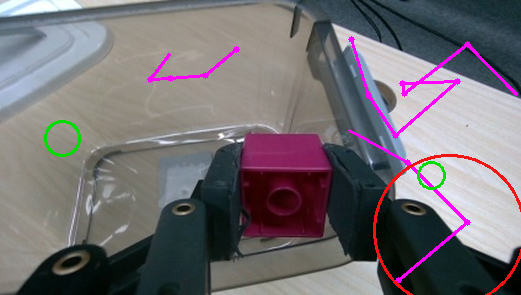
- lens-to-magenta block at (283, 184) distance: 9 centimeters
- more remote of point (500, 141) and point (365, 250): point (500, 141)
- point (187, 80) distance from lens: 22 centimeters
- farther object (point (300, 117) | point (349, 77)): point (300, 117)
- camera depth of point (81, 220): 23 centimeters
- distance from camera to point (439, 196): 24 centimeters
